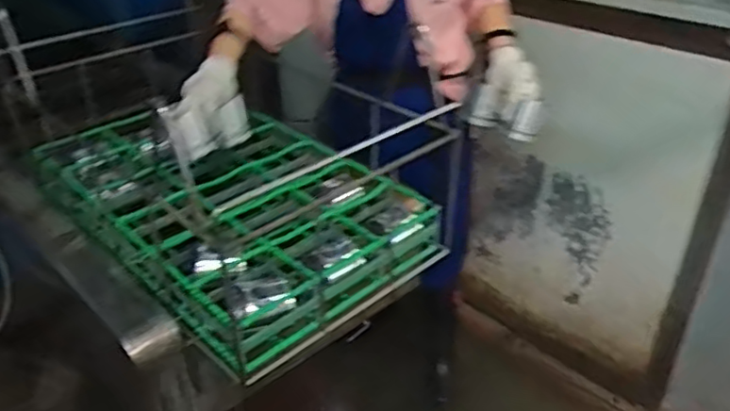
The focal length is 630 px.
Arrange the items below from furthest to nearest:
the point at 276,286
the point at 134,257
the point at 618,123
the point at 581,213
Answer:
the point at 581,213 → the point at 618,123 → the point at 134,257 → the point at 276,286

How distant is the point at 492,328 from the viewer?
1.790 meters

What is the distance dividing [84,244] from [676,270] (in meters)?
1.313

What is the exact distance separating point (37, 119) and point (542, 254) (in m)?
1.376

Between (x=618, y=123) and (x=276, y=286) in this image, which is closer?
(x=276, y=286)

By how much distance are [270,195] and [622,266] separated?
3.041ft

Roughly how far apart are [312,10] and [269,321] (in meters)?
0.684

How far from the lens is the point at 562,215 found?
1.683 metres

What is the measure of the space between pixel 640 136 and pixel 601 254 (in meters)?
0.354

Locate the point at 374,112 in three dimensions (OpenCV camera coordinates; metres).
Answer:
(0.020, -0.189, 1.278)

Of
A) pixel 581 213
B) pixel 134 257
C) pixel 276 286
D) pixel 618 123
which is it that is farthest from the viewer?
pixel 581 213

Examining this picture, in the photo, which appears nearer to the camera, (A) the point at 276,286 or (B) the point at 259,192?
(A) the point at 276,286

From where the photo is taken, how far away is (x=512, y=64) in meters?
1.310

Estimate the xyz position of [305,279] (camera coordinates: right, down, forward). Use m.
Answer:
(-0.099, 0.122, 1.036)

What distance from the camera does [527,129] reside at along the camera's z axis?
1332mm

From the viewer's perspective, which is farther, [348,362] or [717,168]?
[348,362]

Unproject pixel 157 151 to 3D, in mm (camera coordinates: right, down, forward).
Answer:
(-444, -116, 1346)

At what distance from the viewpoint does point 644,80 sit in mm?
1384

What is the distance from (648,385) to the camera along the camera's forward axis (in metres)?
1.649

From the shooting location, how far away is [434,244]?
122.5cm

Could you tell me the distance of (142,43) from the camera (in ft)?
5.098

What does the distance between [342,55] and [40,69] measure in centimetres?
66.4

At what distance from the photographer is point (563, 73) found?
58.01 inches
